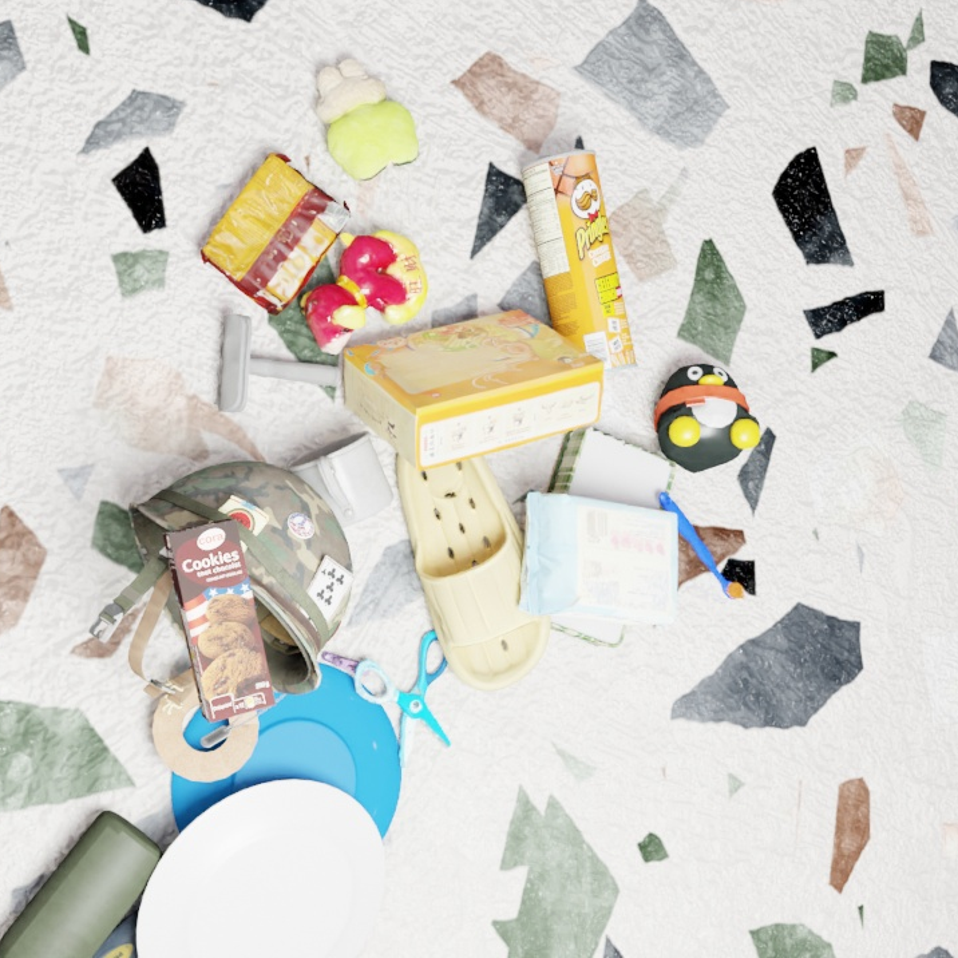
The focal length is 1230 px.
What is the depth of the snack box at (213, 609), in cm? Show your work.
Edge pixels: (200, 526), (241, 718)
Physical size across the line of sight: about 14.6 cm
Apparent size = sqrt((241 - 200)^2 + (718 - 526)^2) = 196 px
Distance from the camera = focal length * physical size / apparent size = 1230 * 14.6 / 196 = 91.6 cm
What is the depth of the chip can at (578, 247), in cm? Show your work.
Edge pixels: (564, 153), (608, 367)
Physical size across the line of sight: about 21.6 cm
Apparent size = sqrt((608 - 564)^2 + (367 - 153)^2) = 218 px
Distance from the camera = focal length * physical size / apparent size = 1230 * 21.6 / 218 = 121.9 cm
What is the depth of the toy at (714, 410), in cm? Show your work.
Edge pixels: (705, 363), (705, 470)
Physical size across the line of sight: about 11.0 cm
Apparent size = 470 - 363 = 107 px
Distance from the camera = focal length * physical size / apparent size = 1230 * 11.0 / 107 = 126.4 cm
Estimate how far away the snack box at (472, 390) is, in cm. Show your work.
Edge pixels: (356, 415), (599, 359)
Physical size across the line of sight: about 23.1 cm
Apparent size = sqrt((599 - 356)^2 + (415 - 359)^2) = 249 px
Distance from the camera = focal length * physical size / apparent size = 1230 * 23.1 / 249 = 114.1 cm
